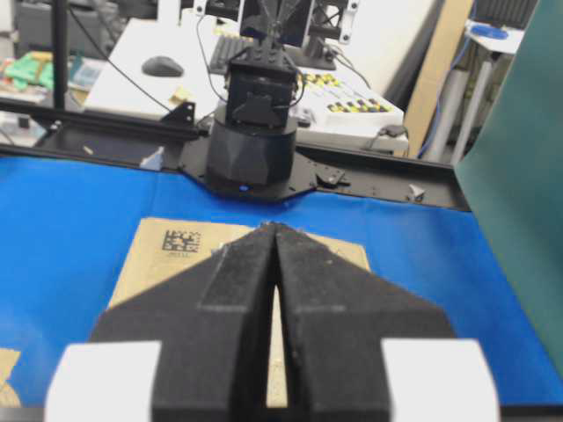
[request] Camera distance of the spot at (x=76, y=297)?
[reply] 56.1 centimeters
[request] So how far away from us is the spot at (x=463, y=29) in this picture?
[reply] 250.9 centimeters
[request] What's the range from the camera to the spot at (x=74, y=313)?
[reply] 54.2 centimeters
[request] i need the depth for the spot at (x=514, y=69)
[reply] 80.8 centimeters
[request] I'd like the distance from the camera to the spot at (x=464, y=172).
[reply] 93.2 centimeters
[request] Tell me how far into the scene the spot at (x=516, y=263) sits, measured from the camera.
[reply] 71.2 centimeters
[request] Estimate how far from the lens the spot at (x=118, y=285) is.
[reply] 42.5 centimeters
